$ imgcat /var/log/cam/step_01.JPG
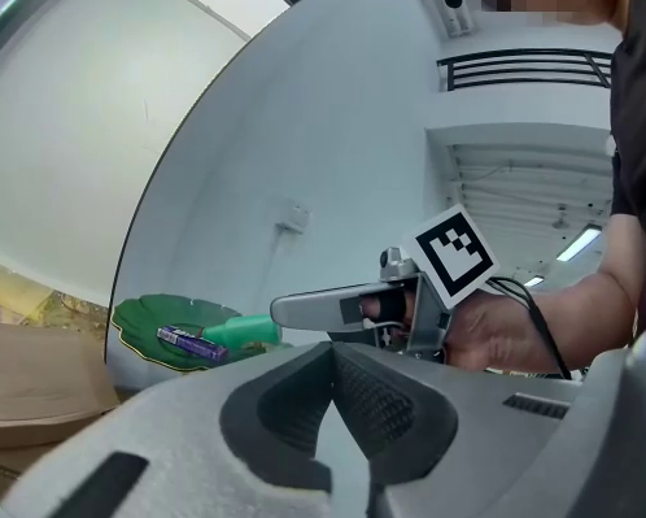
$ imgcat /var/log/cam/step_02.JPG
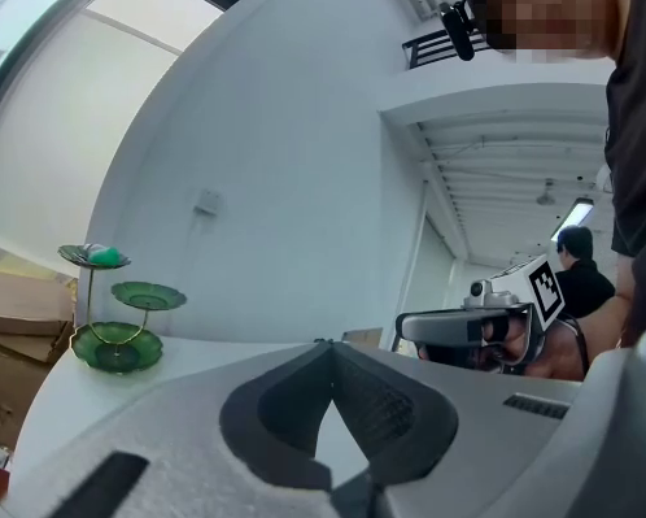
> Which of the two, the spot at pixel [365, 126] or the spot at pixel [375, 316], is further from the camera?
spot at pixel [375, 316]
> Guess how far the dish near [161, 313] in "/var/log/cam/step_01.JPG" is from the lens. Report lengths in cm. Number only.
20.1
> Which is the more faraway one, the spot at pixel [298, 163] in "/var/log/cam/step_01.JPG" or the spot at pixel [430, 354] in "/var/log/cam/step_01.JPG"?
spot at pixel [298, 163] in "/var/log/cam/step_01.JPG"
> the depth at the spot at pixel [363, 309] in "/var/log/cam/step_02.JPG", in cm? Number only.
151.9
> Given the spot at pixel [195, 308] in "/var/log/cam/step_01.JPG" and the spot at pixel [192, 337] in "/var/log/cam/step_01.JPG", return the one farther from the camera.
spot at pixel [195, 308] in "/var/log/cam/step_01.JPG"
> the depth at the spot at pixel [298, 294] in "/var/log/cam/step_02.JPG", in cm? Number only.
104.5
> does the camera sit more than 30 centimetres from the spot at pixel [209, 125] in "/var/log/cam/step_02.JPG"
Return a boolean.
True
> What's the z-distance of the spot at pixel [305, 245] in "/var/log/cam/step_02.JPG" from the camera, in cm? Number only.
102.2
